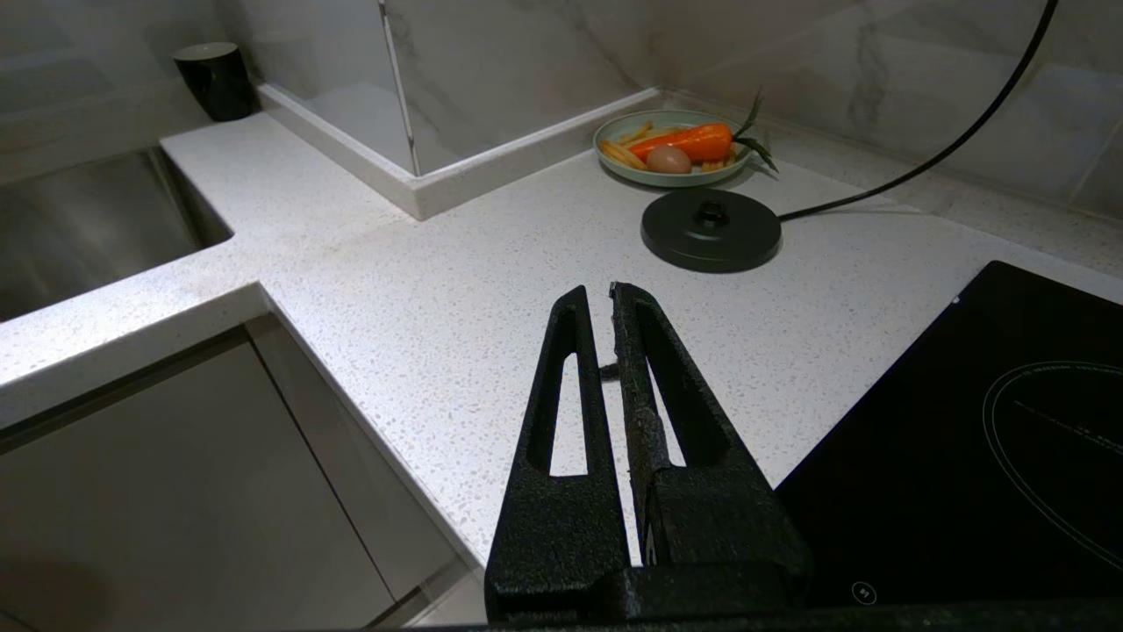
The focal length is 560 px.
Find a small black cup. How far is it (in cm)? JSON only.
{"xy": [208, 62], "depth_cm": 78.3}
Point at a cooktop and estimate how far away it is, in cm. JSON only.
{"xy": [953, 494], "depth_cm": 33.7}
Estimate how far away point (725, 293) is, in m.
0.50
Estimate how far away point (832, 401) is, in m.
0.40
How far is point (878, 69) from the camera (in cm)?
57.2
